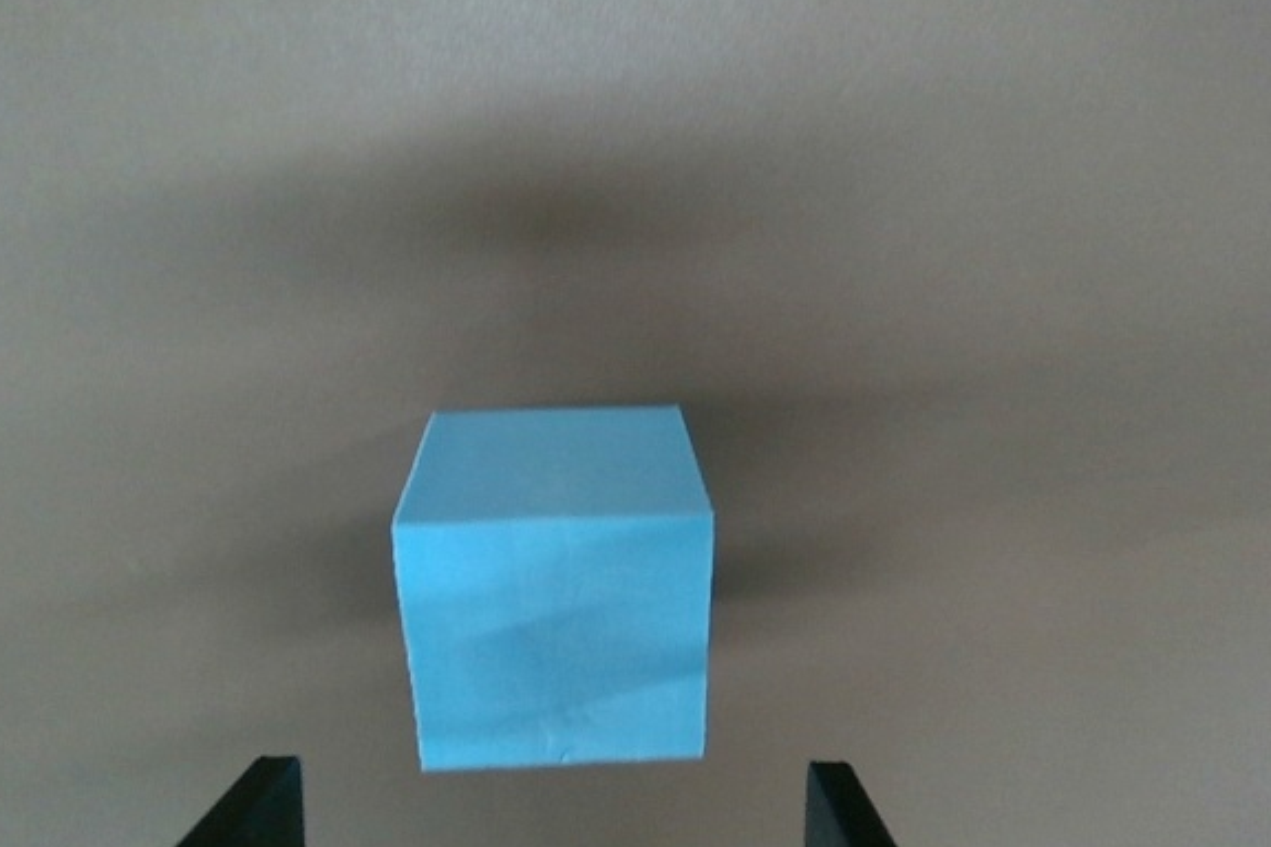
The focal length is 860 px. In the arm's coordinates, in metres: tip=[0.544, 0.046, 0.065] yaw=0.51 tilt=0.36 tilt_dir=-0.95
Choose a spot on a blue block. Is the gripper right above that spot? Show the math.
Blue block: at (552, 528)
Where the gripper would land: (558, 717)
Offset right in the image ≈ 0.002 m
Offset up in the image ≈ 0.044 m
Image right, in the arm's axes = (cos(yaw), sin(yaw)) = (cos(0.51), sin(0.51)) = (0.873, 0.488)
Image up, in the arm's axes = (-sin(yaw), cos(yaw)) = (-0.488, 0.873)
Move = offset right · image right + offset up · image up = 0.002 · (0.873, 0.488) + 0.044 · (-0.488, 0.873) = (-0.020, 0.039) m
Goal = tip + move = (0.544, 0.046) + (-0.020, 0.039) = (0.524, 0.085) m
Distance to move = √((-0.020)² + 0.039²) = 0.044 m
Lined up (within 0.02 m)? 0.044 ≥ 0.02, so no
